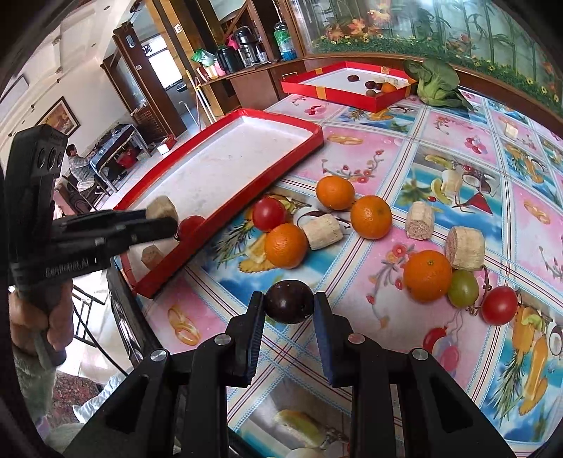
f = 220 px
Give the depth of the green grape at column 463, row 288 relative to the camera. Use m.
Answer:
roughly 0.109 meters
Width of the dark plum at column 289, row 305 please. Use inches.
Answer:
roughly 1.0 inches
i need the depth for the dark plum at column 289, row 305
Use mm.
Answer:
roughly 107 millimeters
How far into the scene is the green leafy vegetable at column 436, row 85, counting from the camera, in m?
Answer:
roughly 0.247 meters
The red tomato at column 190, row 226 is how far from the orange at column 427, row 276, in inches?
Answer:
roughly 8.3 inches
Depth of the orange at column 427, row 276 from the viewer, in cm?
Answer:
roughly 11.6 centimeters
